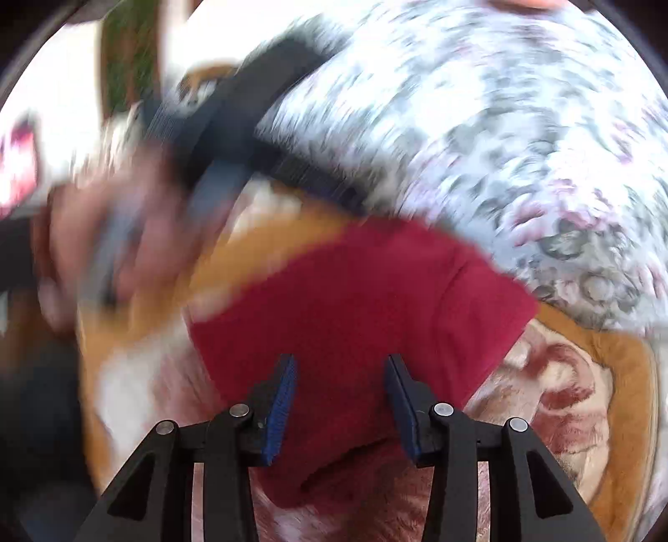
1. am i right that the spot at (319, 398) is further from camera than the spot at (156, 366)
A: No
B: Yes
A
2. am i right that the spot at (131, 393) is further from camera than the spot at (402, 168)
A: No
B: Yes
A
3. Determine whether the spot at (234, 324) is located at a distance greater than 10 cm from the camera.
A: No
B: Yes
B
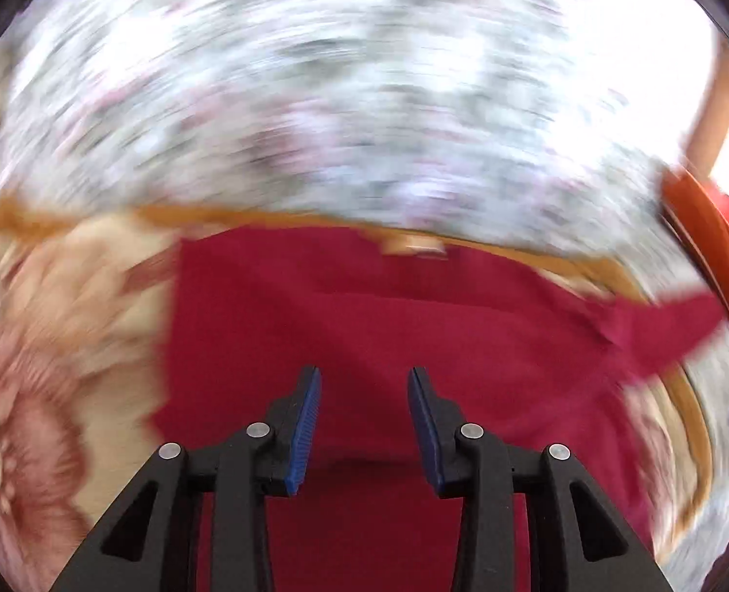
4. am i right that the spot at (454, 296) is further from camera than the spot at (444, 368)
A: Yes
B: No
A
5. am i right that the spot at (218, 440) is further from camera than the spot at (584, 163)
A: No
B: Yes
A
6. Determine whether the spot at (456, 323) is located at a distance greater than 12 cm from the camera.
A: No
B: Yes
B
